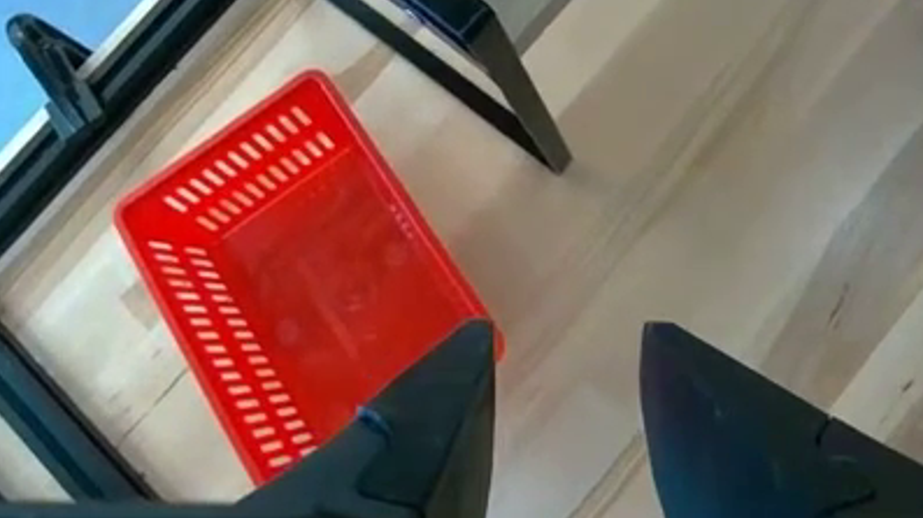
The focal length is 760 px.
Q: The red basket near [296, 277] — left of the gripper or not? Answer yes or no.
A: Yes.
